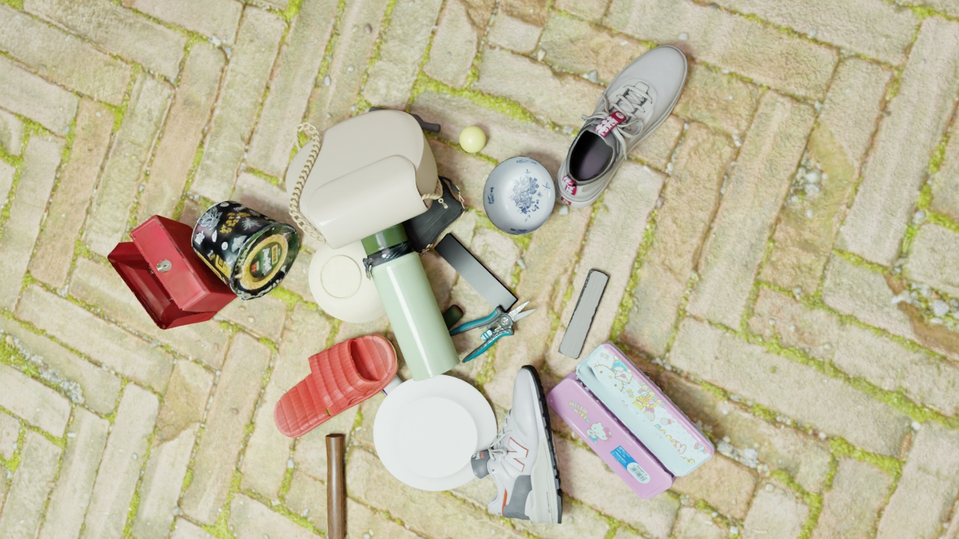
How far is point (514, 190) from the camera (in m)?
0.992
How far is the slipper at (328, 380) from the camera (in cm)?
106.5
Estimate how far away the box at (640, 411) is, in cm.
97.7
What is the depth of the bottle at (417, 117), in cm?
106.0
